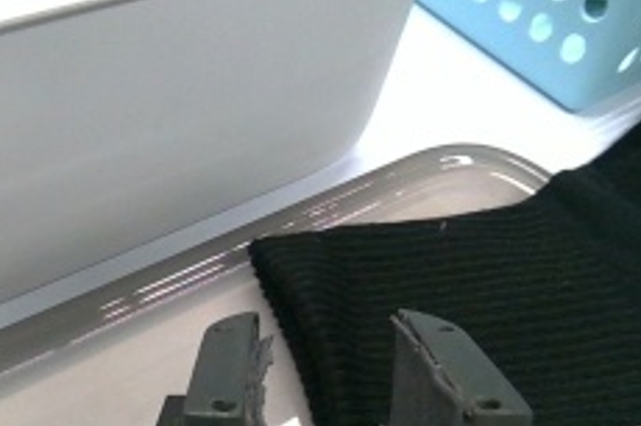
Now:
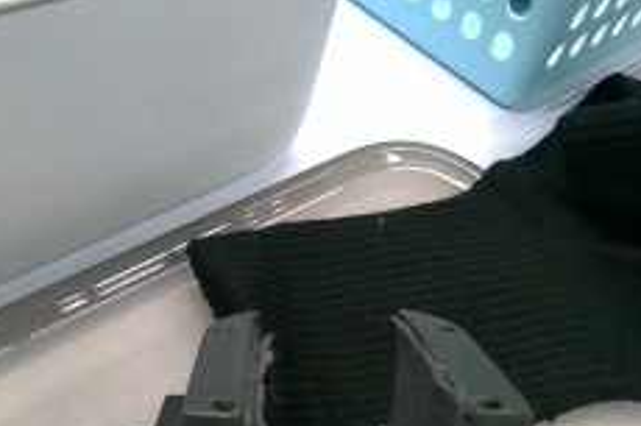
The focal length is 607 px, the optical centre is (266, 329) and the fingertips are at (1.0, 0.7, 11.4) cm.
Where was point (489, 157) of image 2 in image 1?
[556, 162]
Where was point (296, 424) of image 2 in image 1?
out of view
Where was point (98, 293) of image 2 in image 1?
[144, 298]
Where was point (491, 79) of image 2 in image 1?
[559, 83]
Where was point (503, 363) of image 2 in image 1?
[564, 375]
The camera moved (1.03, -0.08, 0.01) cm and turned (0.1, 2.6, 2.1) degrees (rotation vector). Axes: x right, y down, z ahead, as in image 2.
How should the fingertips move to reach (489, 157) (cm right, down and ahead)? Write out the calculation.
Match in image 1: (556, 162)
Lens distortion: small
Without the rotation = (556, 162) rotated by (-0.1, -2.6, -2.1) degrees = (517, 157)
Disparity in x = 517 - 489 = 28 px
Pixels from centre = 517 - 266 = 251 px
Depth = (focal length * move right - pixels from centre * move ahead) / disparity = (607 * 1.03 - 251 * 0.01) / 28 = (625.21 - 2.51) / 28 = 622.7 / 28 = 22.2 cm
Right of the camera = (x - centre x) * depth / focal length = (489 - 266) * 22.2 / 607 = 8.2 cm
Down from the camera = (y - centre y) * depth / focal length = (157 - 329) * 22.2 / 607 = -6.3 cm
From the fingertips = (right, down, depth) - fingertips = (8.2, -6.3, 22.2) - (1.0, 0.7, 11.4) = (7.2, -7.0, 10.8) cm
Between the fingers? no
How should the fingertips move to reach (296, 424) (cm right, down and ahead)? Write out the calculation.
Match in image 1: out of view, so can't triangulate
Depth ≈ 13.6 cm
Right of the camera = (x - centre x) * depth / focal length = (296 - 266) * 13.6 / 607 = 0.7 cm
Down from the camera = (y - centre y) * depth / focal length = (424 - 329) * 13.6 / 607 = 2.1 cm
From the fingertips = (right, down, depth) - fingertips = (0.7, 2.1, 13.6) - (1.0, 0.7, 11.4) = (-0.3, 1.4, 2.2) cm
Between the fingers? no
